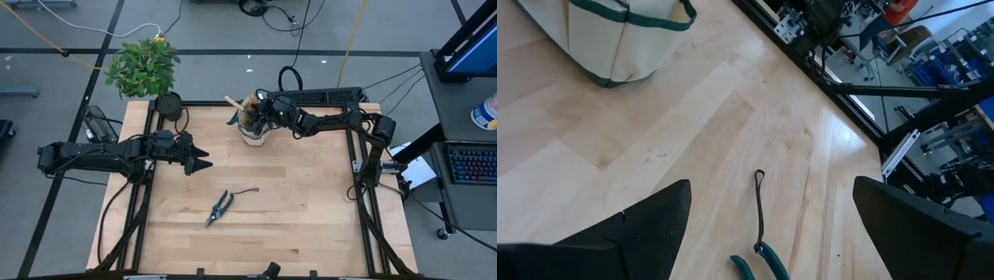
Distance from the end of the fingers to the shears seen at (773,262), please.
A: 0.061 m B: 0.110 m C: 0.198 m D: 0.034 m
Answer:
C
